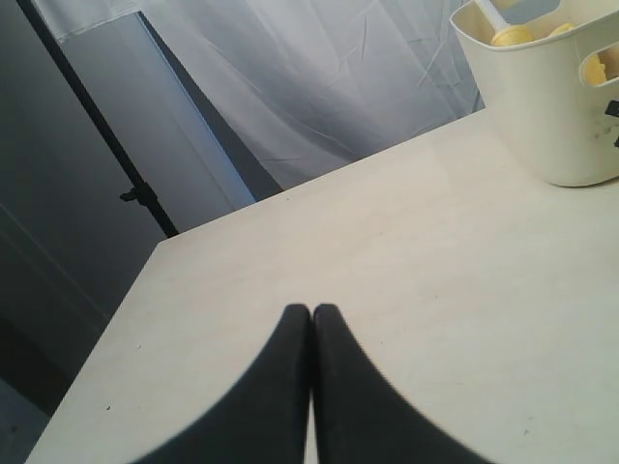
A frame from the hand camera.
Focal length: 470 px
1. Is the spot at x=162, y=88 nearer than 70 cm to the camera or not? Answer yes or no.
no
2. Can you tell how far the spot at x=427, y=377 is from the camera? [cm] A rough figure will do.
34 cm
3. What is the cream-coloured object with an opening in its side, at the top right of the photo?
It is a basket or bin.
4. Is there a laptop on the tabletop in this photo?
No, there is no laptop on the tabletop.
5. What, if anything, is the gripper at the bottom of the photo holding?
Nothing
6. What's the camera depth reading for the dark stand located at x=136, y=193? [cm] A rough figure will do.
84 cm
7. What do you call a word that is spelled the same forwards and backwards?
It is called a palindrome.
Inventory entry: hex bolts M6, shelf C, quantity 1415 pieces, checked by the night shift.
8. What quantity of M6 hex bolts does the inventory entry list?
The entry lists 1415 pieces.
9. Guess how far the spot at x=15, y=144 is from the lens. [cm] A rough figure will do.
113 cm
